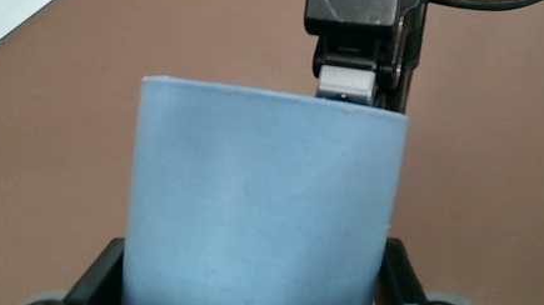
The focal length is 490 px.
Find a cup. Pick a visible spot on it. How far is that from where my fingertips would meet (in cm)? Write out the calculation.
Where the fingertips would meet: pixel (254, 274), depth ≈ 16.4 cm
Cup: pixel (263, 189), depth ≈ 10.8 cm
Forward = object depth − fingertip depth = 10.8 − 16.4 = -5.6 cm
Right of the fingertips ≈ 0.5 cm
Down from the fingertips ≈ -4.1 cm
Straight-line distance = √(forward² + right² + down²) = √((-5.6)² + 0.5² + (-4.1)²) = 7.0 cm
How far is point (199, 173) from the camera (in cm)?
11.0
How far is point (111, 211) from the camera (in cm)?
56.7
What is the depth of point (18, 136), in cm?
59.8
